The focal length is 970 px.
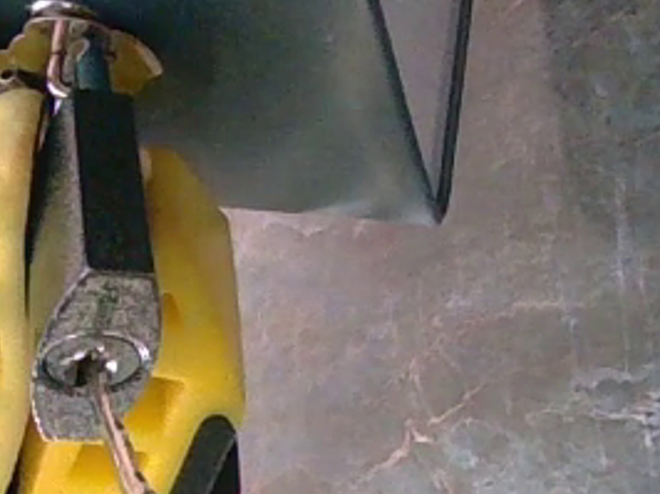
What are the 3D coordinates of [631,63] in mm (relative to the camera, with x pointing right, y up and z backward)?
(54, 33, -180)

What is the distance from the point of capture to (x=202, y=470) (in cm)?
13.6

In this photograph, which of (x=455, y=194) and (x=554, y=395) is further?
(x=455, y=194)

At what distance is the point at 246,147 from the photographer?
0.526 feet

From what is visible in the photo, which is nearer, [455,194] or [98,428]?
[98,428]

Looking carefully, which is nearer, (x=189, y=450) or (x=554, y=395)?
(x=189, y=450)

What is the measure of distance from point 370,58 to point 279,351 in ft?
0.747

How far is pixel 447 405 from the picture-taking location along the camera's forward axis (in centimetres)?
23.2

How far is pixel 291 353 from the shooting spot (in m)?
0.335

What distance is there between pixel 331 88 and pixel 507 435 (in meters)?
0.100

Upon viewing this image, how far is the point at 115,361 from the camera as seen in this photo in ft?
0.342

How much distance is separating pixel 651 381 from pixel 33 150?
0.361ft

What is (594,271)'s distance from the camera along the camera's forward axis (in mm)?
185

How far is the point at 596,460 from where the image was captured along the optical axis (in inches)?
7.10

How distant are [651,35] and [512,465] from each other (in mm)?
88

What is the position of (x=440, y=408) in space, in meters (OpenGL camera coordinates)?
(0.025, -0.038, -0.234)

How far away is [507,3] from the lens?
0.221 m

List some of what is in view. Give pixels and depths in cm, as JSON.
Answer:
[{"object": "thin flat key", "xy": [130, 475], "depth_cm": 10.6}, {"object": "tiny dark metal padlock", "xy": [93, 269], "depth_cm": 9.6}]
